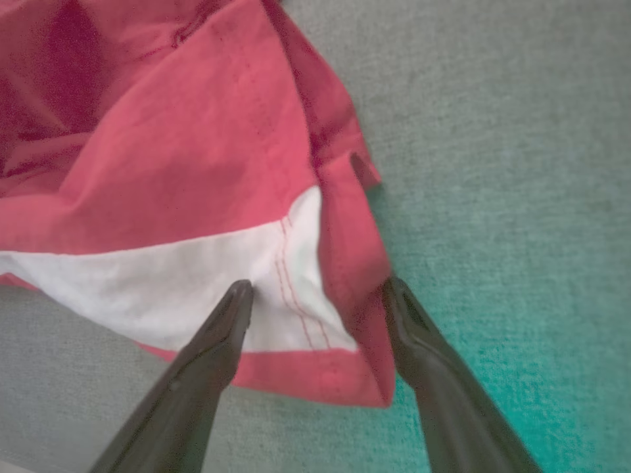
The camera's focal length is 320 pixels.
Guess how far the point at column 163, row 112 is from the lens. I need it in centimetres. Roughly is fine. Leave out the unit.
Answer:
11
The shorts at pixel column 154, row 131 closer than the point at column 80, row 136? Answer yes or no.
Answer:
Yes
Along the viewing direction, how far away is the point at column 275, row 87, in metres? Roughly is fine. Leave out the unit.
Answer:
0.11
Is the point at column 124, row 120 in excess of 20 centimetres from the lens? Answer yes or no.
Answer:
No
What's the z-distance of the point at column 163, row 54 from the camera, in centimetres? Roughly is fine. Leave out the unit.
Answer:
12
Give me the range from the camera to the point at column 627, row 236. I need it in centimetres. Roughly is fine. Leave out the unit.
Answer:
8
